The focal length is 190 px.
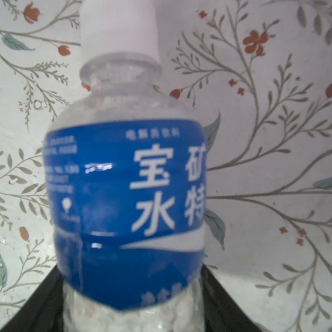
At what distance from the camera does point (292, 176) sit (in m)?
0.122

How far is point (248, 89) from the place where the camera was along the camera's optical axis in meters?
0.117

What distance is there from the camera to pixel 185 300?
2.67 inches

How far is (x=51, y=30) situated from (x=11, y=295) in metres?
0.172

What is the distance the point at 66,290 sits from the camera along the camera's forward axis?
2.38 inches

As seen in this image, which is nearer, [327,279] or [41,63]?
[41,63]

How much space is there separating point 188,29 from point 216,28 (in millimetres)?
16

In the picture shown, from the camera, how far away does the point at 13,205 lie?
11.1 centimetres

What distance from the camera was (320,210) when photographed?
4.91 inches

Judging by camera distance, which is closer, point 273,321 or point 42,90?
point 42,90

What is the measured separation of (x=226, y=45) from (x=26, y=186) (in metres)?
0.150

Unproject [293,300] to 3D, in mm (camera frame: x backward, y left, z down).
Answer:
(-128, -73, 75)

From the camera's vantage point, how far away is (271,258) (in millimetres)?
125

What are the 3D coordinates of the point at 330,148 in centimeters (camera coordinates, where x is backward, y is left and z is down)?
(-12.2, -8.9, -1.0)

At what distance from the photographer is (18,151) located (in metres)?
0.109

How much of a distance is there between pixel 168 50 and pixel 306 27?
7.4 cm
